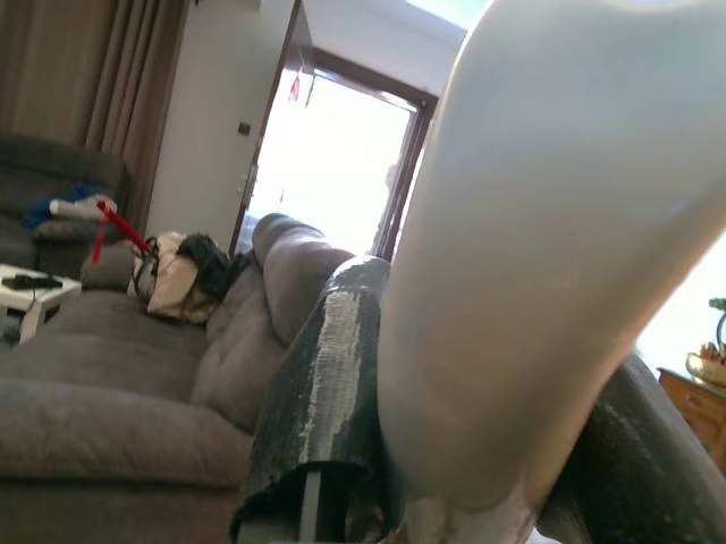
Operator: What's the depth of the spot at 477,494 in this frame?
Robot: 5.7cm.
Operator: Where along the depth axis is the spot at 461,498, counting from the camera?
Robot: 5.8cm.
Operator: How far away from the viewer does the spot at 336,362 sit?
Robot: 5.7cm.
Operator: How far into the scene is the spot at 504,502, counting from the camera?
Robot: 5.8cm.
